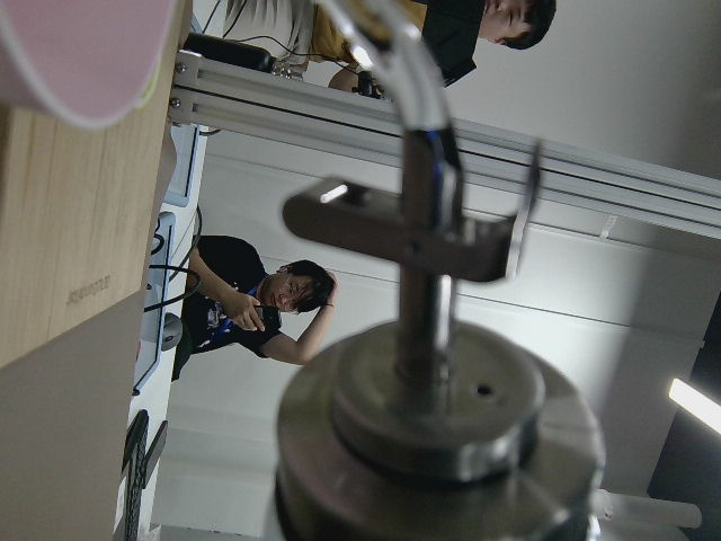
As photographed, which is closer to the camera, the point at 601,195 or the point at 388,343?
the point at 388,343

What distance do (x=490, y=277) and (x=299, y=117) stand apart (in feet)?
1.337

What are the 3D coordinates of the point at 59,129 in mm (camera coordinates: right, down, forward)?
(-164, -76, 282)

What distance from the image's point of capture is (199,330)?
5.830ft

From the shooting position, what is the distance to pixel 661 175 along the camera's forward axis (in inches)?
21.79

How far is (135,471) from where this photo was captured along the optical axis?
97.8 centimetres

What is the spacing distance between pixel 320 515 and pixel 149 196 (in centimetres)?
38.3

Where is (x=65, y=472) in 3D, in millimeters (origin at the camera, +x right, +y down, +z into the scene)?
(-245, 169, 430)

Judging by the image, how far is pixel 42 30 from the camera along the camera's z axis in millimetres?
83

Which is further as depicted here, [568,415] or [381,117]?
[381,117]

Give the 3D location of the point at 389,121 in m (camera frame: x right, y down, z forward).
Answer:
(0.028, -0.149, 0.524)

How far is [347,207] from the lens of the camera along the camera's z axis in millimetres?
165

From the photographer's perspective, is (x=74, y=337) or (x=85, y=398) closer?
(x=74, y=337)

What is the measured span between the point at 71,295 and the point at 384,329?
243mm

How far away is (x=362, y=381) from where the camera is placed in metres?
0.170

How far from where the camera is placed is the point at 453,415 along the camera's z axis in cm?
15.2

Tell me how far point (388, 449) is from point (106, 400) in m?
0.437

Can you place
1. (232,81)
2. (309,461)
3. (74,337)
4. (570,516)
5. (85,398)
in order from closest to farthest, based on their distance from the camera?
1. (570,516)
2. (309,461)
3. (74,337)
4. (85,398)
5. (232,81)

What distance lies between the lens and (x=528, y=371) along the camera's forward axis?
0.171 meters

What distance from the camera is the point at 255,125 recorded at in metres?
0.516

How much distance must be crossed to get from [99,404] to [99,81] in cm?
46.8

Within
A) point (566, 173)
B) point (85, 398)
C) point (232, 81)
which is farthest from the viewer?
point (566, 173)

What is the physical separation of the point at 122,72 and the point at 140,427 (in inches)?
40.71
